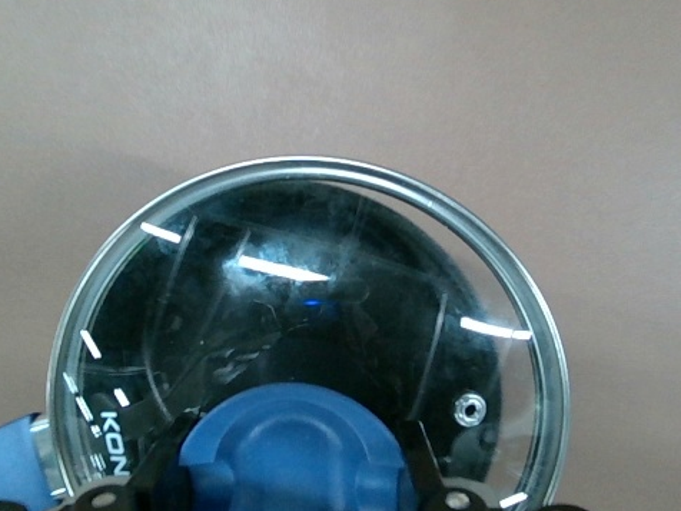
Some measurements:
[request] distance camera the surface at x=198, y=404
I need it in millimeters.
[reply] 177
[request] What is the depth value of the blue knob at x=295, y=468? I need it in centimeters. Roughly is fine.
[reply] 14
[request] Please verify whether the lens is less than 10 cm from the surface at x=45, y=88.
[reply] No
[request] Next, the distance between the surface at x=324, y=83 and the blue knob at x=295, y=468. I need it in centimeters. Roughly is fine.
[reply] 20
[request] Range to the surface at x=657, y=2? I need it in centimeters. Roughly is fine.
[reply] 28
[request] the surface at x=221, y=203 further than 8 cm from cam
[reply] Yes
